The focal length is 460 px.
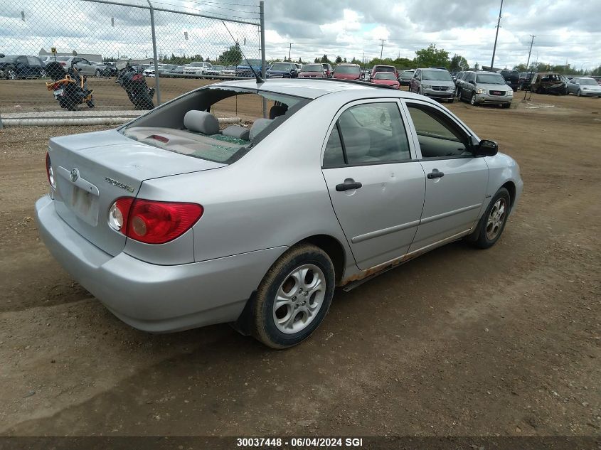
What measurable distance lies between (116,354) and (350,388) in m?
1.45

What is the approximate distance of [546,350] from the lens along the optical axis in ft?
10.4

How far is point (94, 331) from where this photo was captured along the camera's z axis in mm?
3049

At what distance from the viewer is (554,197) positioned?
7.11 meters

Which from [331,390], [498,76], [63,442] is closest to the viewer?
[63,442]

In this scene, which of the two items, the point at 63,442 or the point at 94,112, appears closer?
the point at 63,442

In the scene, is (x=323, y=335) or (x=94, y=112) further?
(x=94, y=112)

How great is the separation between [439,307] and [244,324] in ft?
5.70

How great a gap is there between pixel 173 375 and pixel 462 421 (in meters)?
1.64

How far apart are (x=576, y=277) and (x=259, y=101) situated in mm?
3368

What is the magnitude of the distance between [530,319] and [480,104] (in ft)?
70.4

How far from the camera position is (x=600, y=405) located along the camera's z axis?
8.71 feet

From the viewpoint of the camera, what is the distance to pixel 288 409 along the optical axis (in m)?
2.48

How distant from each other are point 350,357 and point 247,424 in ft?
2.84

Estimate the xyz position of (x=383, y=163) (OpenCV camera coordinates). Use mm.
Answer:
(596, -443, 3287)

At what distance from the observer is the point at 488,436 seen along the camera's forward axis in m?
2.38

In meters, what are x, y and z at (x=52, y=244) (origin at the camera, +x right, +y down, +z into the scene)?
(-1.53, 0.12, 2.84)

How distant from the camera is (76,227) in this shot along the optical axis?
2.74 meters

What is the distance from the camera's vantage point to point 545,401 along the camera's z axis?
2.66 metres

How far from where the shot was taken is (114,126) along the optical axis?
9602 mm

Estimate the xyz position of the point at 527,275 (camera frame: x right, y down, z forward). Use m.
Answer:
(2.16, 0.48, 4.36)

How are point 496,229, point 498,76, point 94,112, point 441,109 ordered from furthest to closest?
1. point 498,76
2. point 94,112
3. point 496,229
4. point 441,109

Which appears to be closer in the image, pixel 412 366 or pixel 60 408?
pixel 60 408
